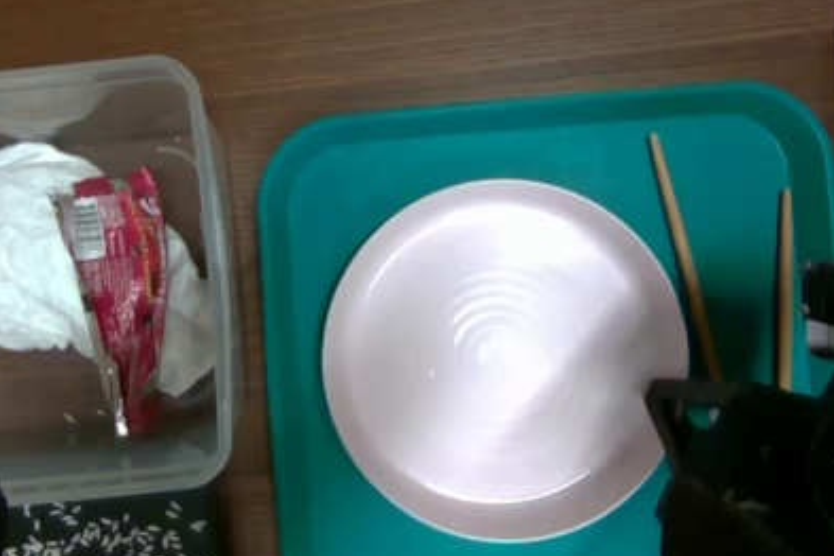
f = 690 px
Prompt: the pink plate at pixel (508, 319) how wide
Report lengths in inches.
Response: 6.9

